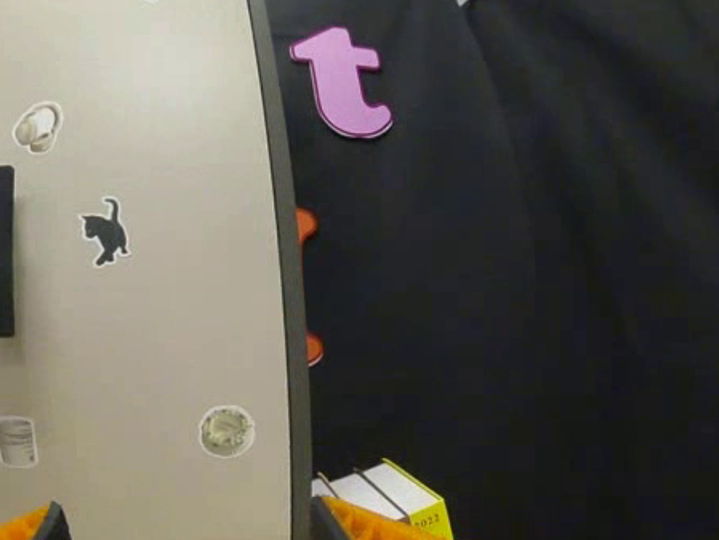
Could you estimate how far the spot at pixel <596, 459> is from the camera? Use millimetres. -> Around 802 mm.
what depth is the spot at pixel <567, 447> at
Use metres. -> Around 0.859 m.
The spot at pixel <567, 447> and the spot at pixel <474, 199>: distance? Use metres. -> Around 0.550 m.
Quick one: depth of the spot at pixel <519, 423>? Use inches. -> Around 35.8 in.
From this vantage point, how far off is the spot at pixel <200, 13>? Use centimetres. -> Around 41.2 cm.
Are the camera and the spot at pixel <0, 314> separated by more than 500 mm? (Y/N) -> N.
